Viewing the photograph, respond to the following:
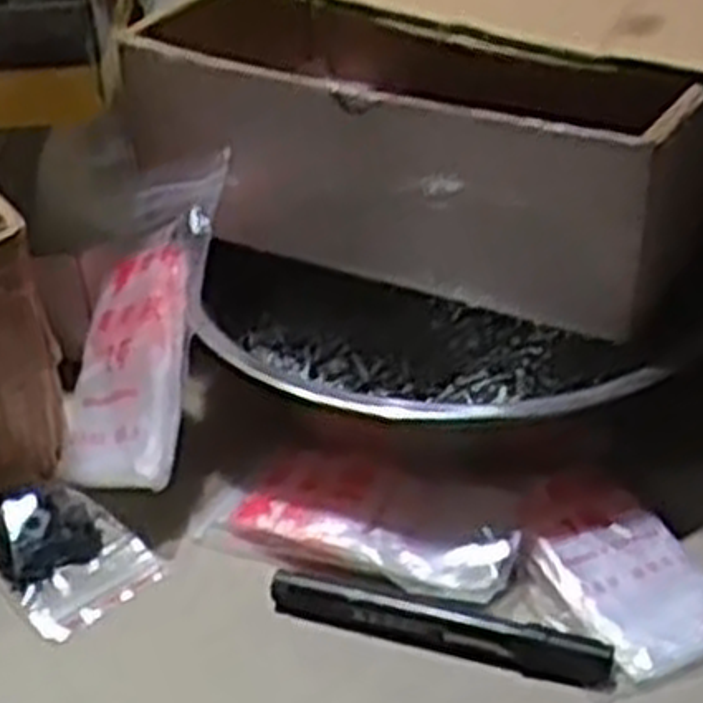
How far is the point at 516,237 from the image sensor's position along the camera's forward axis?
550 millimetres

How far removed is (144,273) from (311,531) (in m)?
0.145

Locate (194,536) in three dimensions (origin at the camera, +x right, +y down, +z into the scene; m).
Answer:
(-0.068, 0.080, 0.561)

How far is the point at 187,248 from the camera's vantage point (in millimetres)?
586

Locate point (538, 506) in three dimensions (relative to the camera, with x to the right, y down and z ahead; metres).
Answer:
(0.077, 0.064, 0.542)

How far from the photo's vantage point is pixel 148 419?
0.562 m

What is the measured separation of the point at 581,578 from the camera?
51.7 centimetres

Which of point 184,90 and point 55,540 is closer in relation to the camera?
point 55,540

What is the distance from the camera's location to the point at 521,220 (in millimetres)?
546

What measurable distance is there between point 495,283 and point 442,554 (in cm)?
11.7

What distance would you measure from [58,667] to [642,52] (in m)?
0.350

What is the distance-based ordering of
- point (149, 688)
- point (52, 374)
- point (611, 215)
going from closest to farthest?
point (149, 688), point (611, 215), point (52, 374)

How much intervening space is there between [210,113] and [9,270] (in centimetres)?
12.2

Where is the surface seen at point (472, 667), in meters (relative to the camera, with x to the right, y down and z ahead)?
(0.045, 0.117, 0.482)

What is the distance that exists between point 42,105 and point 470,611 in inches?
14.41

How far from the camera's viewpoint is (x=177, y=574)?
534 mm

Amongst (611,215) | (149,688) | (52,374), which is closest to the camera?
(149,688)

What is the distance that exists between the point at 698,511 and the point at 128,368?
0.266 meters

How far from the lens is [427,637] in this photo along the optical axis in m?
0.495

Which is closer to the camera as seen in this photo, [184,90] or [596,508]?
[596,508]

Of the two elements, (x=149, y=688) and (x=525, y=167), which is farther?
(x=525, y=167)

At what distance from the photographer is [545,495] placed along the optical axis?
546 mm

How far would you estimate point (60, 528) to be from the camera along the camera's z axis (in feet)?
1.817
